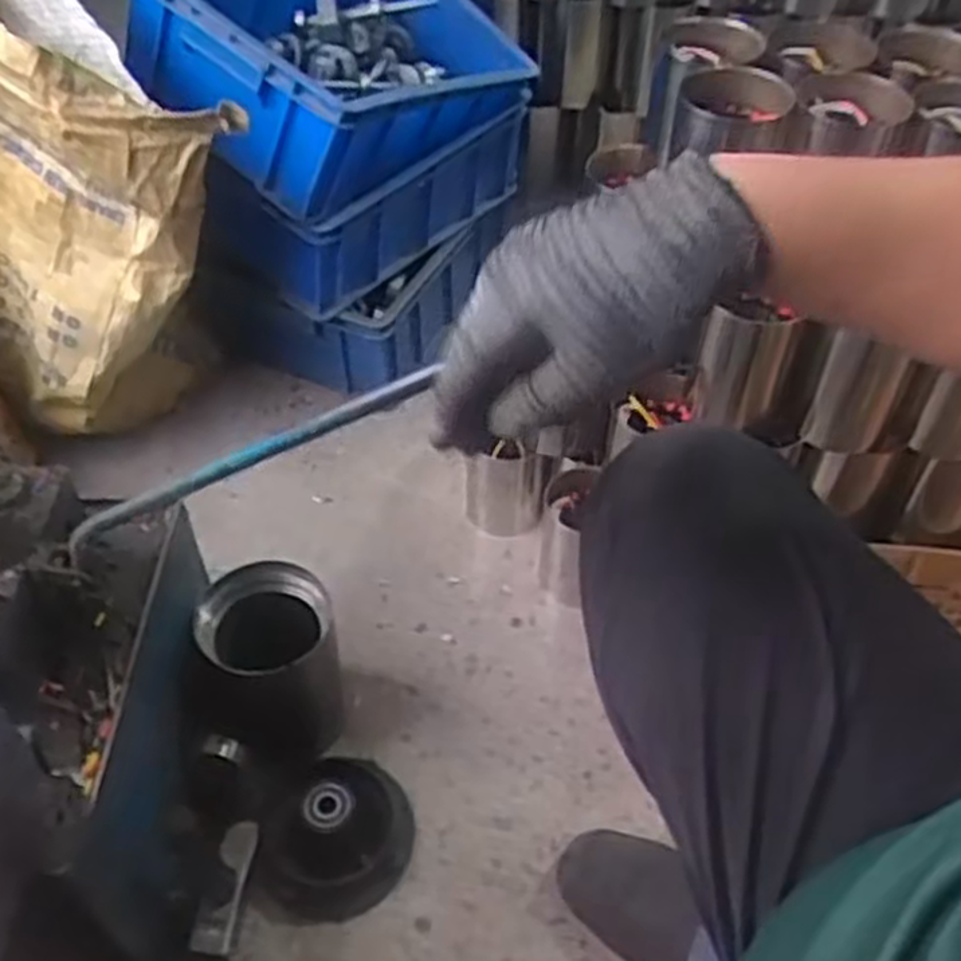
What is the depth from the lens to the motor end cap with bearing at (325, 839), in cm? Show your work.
Opposite edges: (335, 756), (335, 922)
Real span across the view ≈ 14.7 cm
Span in pixels = 922 - 756 = 166 px
Focal length ≈ 1000 px
Depth = focal length · real span / span in pixels = 1000 · 14.7 / 166 = 88.6 cm
